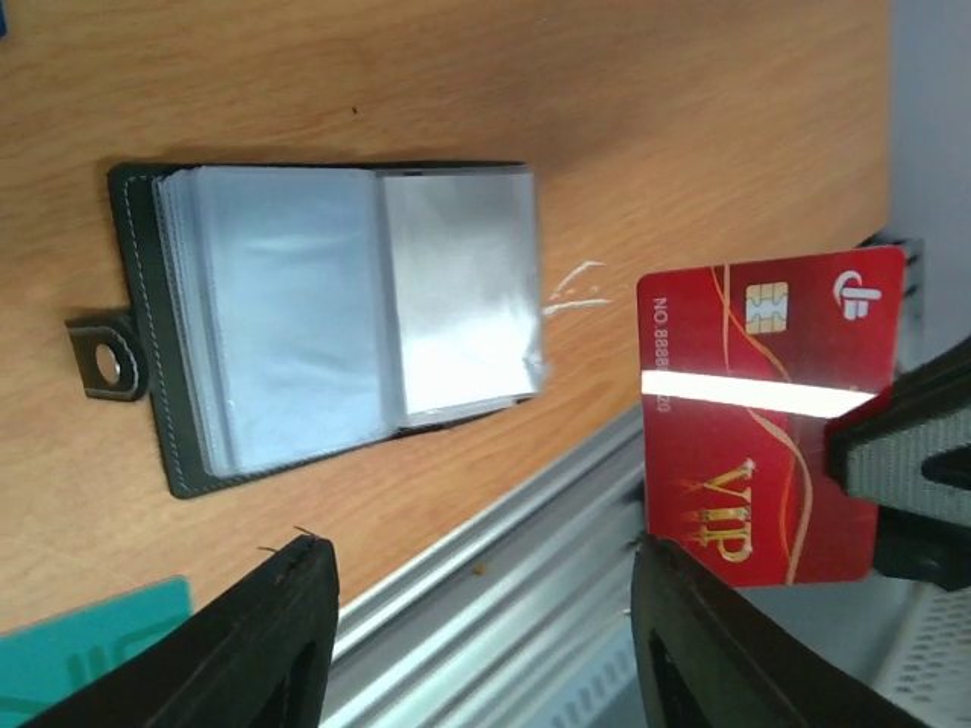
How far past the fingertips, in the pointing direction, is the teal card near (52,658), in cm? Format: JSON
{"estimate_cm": 4.7}

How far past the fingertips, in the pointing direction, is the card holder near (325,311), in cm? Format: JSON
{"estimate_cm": 11.3}

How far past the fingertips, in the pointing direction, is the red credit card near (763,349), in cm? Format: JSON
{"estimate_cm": 4.7}

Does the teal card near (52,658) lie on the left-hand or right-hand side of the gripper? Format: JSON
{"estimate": "left"}

